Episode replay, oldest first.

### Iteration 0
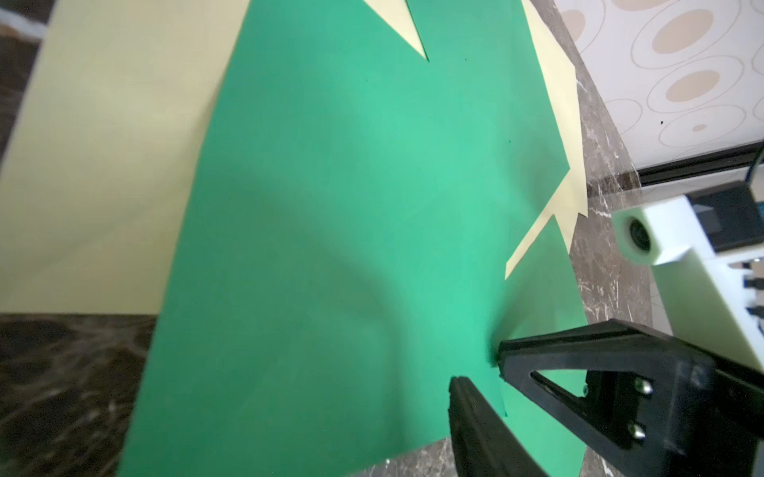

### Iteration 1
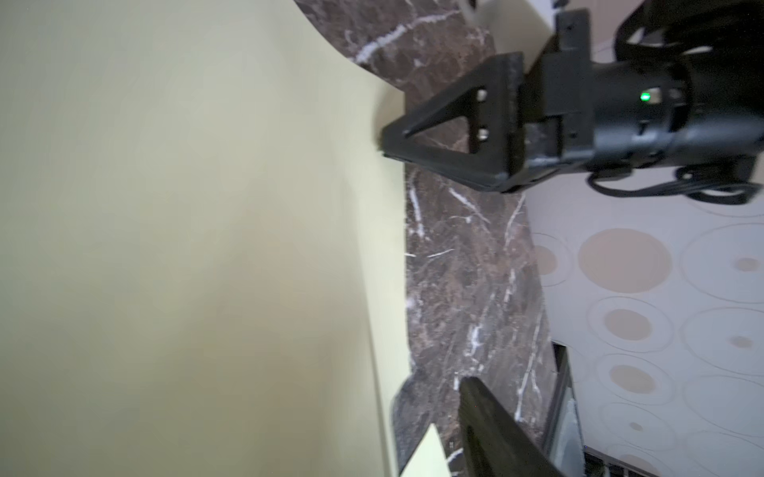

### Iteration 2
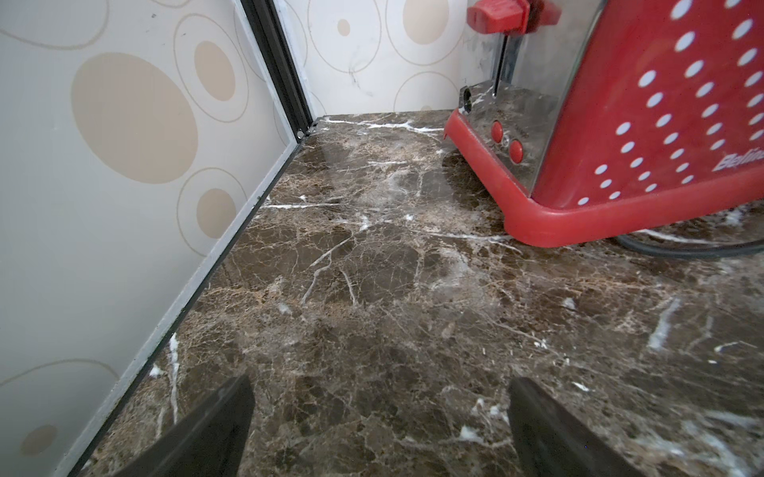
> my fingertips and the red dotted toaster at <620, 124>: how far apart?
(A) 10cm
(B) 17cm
(B)
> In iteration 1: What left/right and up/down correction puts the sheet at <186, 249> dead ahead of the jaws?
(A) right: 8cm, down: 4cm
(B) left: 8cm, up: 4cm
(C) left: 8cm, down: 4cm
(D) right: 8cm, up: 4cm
(B)
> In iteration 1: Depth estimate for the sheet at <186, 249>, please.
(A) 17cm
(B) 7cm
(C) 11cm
(C)
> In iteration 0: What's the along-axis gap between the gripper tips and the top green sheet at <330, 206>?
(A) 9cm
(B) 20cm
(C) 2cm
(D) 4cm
(D)
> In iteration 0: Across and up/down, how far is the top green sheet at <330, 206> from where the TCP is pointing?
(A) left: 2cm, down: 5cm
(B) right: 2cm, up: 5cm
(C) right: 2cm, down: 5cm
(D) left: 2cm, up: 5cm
(D)
